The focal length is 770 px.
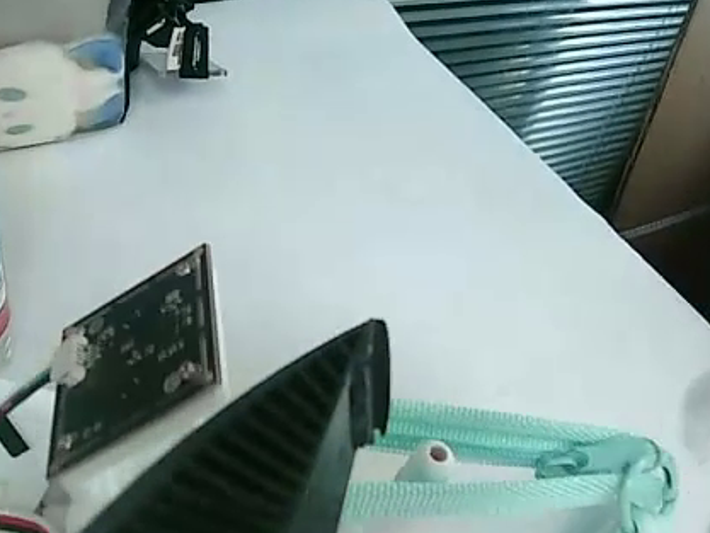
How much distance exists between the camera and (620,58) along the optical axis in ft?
3.656

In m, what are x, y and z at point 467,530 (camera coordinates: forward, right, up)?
(0.401, 0.058, -0.136)

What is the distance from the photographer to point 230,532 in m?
0.090

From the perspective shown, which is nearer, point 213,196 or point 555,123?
point 213,196

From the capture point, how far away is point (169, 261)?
0.486m

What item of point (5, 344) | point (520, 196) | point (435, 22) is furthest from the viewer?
point (435, 22)

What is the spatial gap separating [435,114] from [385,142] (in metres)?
0.066

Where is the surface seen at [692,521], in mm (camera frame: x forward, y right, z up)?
(426, 190, -144)

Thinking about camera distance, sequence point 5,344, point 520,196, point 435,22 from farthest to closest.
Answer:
point 435,22 > point 520,196 > point 5,344

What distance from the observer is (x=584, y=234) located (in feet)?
1.892

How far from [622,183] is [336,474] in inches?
52.14

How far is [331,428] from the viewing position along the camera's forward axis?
0.361 feet

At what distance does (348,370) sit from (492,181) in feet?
1.633

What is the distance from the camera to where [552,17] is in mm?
996

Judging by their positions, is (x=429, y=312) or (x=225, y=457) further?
(x=429, y=312)

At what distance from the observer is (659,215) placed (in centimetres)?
141.6

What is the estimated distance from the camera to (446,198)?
1.889 ft

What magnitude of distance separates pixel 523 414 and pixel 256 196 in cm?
23.3

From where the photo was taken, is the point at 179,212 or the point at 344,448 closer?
the point at 344,448

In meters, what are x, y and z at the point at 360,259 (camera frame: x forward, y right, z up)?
(0.518, 0.003, 0.005)

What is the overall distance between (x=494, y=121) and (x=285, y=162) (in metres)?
0.202

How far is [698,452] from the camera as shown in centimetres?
45.8

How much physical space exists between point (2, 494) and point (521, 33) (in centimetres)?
83.6
